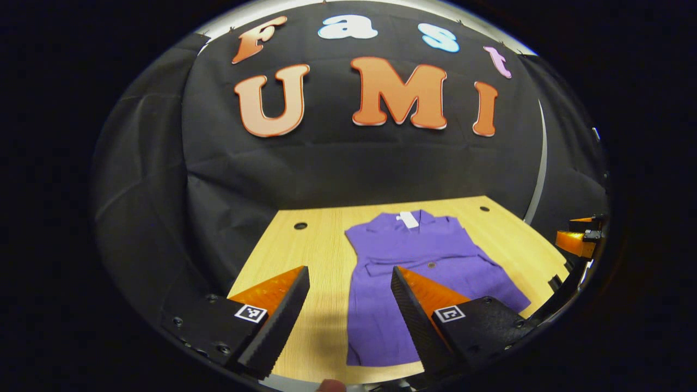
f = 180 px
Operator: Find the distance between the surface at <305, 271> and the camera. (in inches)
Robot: 5.3
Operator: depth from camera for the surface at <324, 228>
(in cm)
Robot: 66.1
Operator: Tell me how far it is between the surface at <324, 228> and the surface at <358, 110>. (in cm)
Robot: 51.7
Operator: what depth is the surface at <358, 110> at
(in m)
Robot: 0.549
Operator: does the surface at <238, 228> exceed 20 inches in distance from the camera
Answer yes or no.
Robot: yes
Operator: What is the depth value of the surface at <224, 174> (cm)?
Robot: 64.6
